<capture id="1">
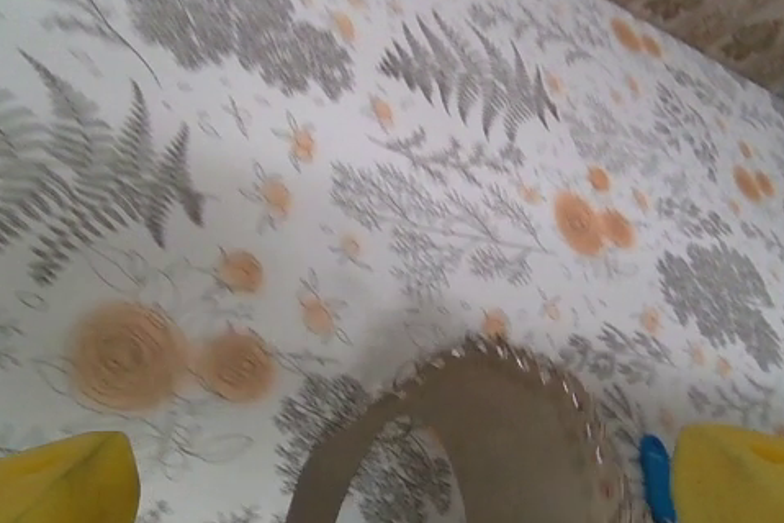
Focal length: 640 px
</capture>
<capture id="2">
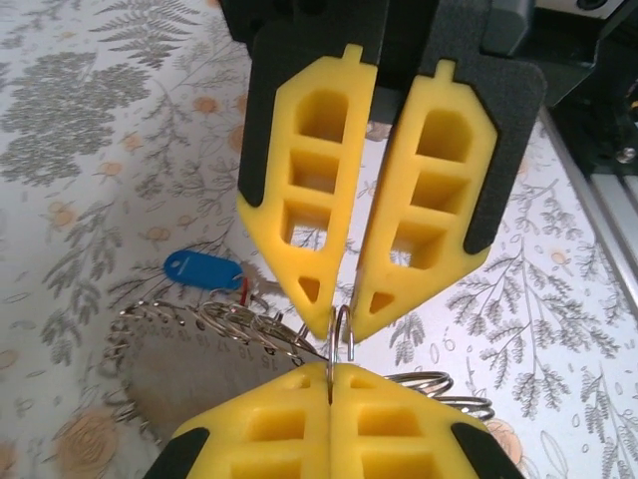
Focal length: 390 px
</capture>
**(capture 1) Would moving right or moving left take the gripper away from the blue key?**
Left

